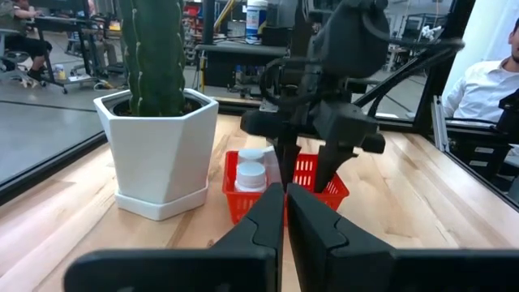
Input: Report fingertip-to-red basket at [240, 199] range. In mm, please.
Output: 225
